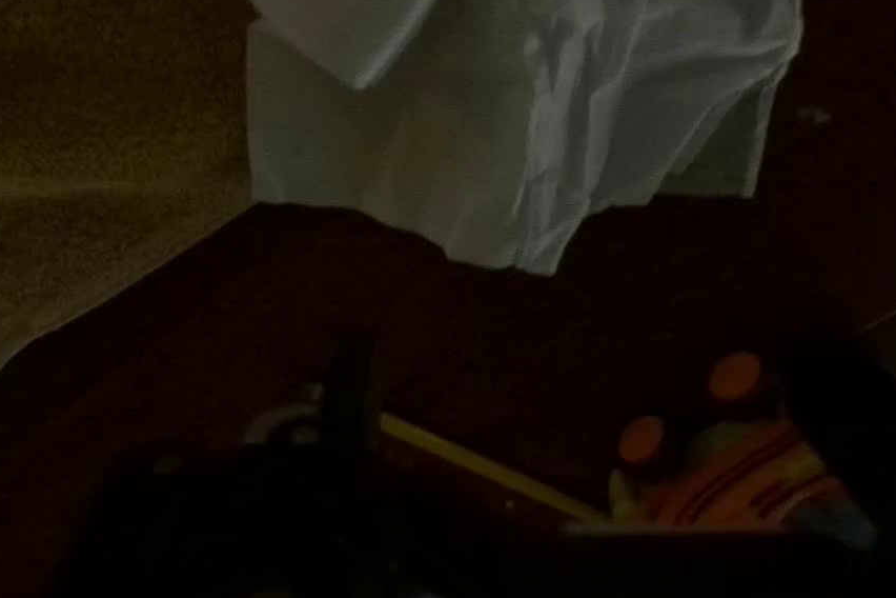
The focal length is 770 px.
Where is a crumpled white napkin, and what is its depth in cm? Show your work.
Pixel: (440, 131)
Edges: (247, 71), (786, 71)
Span in the image = 786 − 247 = 539 px
Real span ≈ 15.7 cm
Depth = focal length × real span ÷ span in the image = 770 × 15.7 ÷ 539 = 22.4 cm
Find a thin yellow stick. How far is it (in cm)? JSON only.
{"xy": [493, 469], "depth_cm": 31.6}
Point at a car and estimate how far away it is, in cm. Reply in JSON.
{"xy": [738, 478], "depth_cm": 27.5}
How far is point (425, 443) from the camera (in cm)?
30.9
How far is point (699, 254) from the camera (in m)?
0.269
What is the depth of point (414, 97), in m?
0.213
